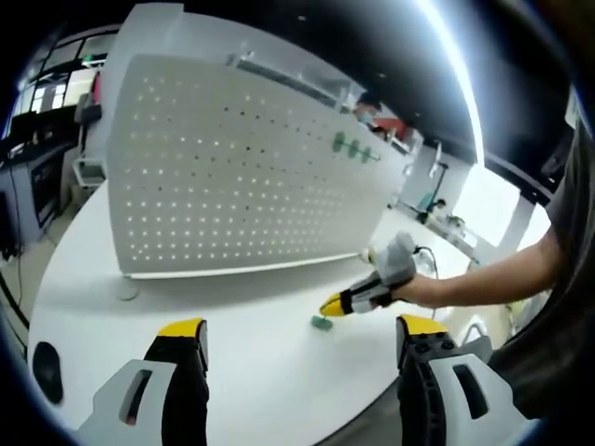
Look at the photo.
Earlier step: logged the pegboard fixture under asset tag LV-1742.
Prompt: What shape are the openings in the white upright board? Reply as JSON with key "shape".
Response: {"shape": "round"}

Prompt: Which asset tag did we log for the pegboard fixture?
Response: The pegboard fixture was logged under asset tag LV-1742.

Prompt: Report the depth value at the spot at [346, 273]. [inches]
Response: 21.3

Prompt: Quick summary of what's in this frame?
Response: A wide-angle gripper view of a white table with a pegboard standing on it, while a person's arm holds a yellow-tipped handheld gripper over a small green part.

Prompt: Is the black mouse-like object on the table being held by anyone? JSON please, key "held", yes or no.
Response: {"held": "no"}

